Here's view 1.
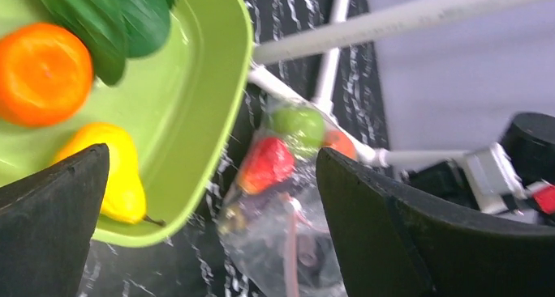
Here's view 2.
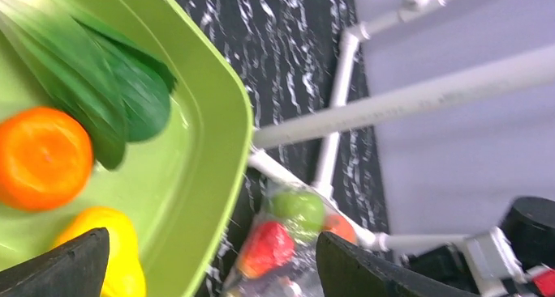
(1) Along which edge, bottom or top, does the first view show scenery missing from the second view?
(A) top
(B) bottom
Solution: B
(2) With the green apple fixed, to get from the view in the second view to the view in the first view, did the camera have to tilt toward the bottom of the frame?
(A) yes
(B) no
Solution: A
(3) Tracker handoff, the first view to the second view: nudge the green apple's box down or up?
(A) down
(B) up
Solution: A
